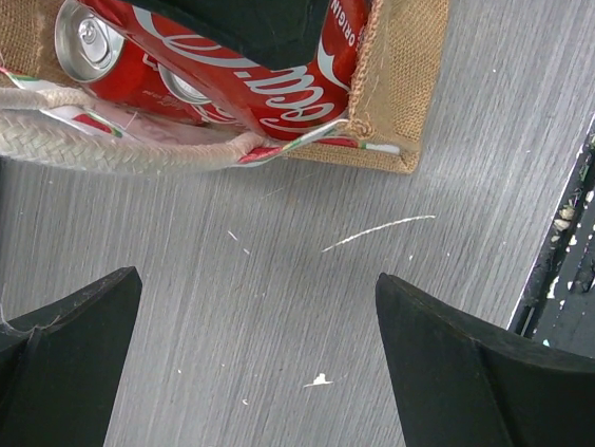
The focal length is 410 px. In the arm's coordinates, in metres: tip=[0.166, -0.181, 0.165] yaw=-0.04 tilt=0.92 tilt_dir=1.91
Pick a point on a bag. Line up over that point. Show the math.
Bag: at (405, 71)
Where the gripper would land: (355, 245)
Offset right in the image ≈ 0.035 m
Offset up in the image ≈ 0.106 m
Image right, in the arm's axes = (cos(yaw), sin(yaw)) = (cos(-0.04), sin(-0.04)) = (0.999, -0.040)
Image up, in the arm's axes = (-sin(yaw), cos(yaw)) = (0.040, 0.999)
Move = offset right × image right + offset up × image up = 0.035 × (0.999, -0.040) + 0.106 × (0.040, 0.999) = (0.039, 0.104) m
Target = tip + move = (0.166, -0.181) + (0.039, 0.104) = (0.205, -0.077) m
Length of the move = √(0.039² + 0.104²) = 0.111 m
Lined up before the move (within 0.02 m)? 0.111 ≥ 0.02, so no
